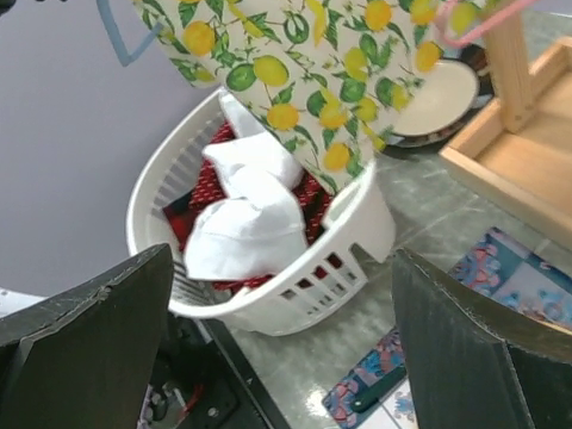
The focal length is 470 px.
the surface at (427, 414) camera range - 11 cm
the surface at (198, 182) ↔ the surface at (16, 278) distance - 37 cm
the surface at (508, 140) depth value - 63 cm
